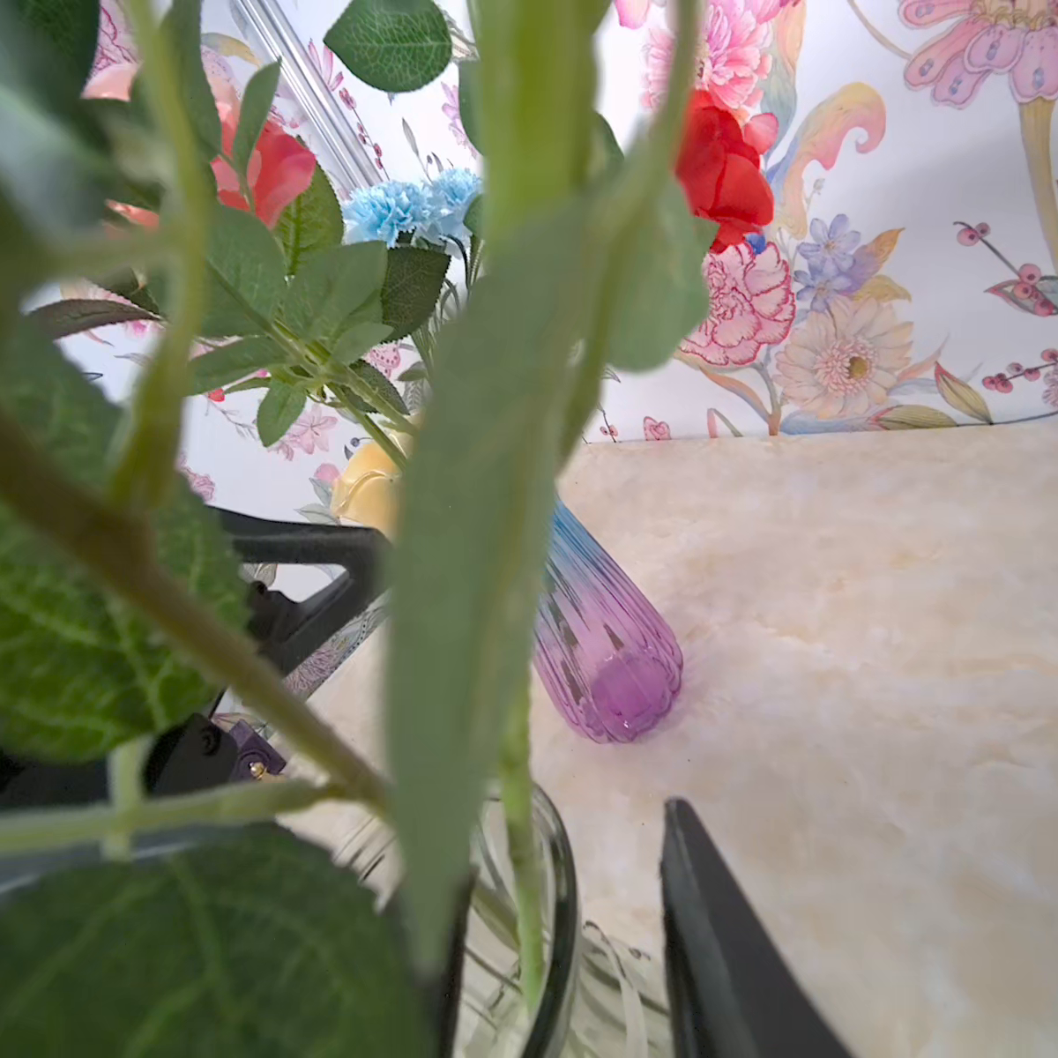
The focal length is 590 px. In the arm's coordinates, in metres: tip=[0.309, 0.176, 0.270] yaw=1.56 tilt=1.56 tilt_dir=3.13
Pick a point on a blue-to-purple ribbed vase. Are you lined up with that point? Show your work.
Blue-to-purple ribbed vase: pixel (606, 659)
Spot straight below the gripper: (566, 844)
Offset right in the image ~ -0.067 m (as if seen from straight overhead; perspective puts the point's pixel right of the landing spot)
Offset up in the image ~ 0.266 m
Image right, in the arm's axes = (cos(yaw), sin(yaw)) = (cos(1.56), sin(1.56)) = (0.011, 1.000)
Image up, in the arm's axes = (-sin(yaw), cos(yaw)) = (-1.000, 0.011)
Move = offset right * image right + offset up * image up = -0.067 * (0.011, 1.000) + 0.266 * (-1.000, 0.011) = (-0.267, -0.064) m
Target = tip + move = (0.309, 0.176) + (-0.267, -0.064) = (0.042, 0.112) m
Length of the move = sqrt((-0.267)**2 + (-0.064)**2) = 0.275 m
Lined up (within 0.02 m)? 0.275 >= 0.02, so no
